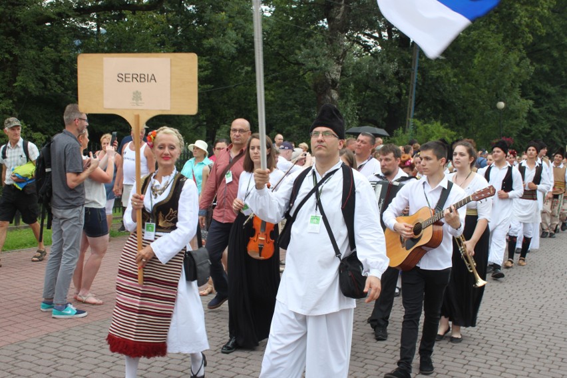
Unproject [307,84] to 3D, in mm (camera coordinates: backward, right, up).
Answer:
(-33406, 1285, 5547)

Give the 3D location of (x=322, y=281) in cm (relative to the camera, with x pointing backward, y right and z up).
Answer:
(-393, 24, -57)

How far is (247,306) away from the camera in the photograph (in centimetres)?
616

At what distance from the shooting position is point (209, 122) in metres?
32.8

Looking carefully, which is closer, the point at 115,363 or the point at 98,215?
the point at 115,363

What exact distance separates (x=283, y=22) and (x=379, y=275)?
26951 mm

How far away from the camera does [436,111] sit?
117 feet

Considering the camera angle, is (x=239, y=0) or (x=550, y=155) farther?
(x=550, y=155)

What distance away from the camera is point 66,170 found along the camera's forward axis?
22.4 feet

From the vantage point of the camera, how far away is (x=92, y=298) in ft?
24.6

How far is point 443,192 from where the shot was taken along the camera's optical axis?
5.70 m

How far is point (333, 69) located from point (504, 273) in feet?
52.5

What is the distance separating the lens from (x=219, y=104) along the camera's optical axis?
105 feet

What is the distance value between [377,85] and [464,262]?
2470 centimetres

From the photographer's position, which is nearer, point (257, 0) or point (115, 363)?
point (257, 0)

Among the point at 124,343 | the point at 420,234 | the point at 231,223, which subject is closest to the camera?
the point at 124,343

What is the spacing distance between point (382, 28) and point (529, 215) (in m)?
17.4

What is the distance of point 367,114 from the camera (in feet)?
117

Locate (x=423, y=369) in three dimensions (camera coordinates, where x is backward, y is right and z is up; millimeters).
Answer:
(-5699, 1265, -1625)

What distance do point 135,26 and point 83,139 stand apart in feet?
59.8

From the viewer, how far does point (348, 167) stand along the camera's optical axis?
419cm

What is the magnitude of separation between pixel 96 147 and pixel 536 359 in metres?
13.3

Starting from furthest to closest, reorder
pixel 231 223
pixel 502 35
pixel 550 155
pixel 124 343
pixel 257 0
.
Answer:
pixel 550 155, pixel 502 35, pixel 231 223, pixel 124 343, pixel 257 0
